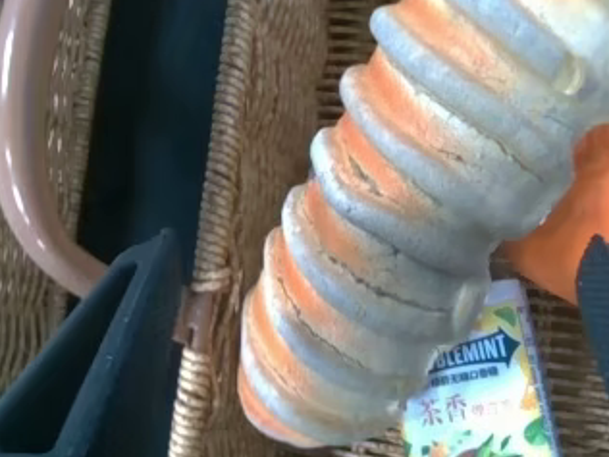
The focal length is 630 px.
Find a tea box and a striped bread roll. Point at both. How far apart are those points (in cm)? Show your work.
Tea box: at (490, 438), depth: about 17.0 cm
Striped bread roll: at (442, 188), depth: about 12.7 cm
Offset in the image plane: about 6.4 cm
Depth offset = 17.0 - 12.7 = 4.3 cm
Distance = sqrt(offset in the image plane^2 + depth offset^2) = sqrt(6.4^2 + 4.3^2) = 7.7 cm
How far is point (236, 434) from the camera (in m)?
0.199
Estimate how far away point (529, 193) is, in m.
0.129
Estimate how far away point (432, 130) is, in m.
0.125
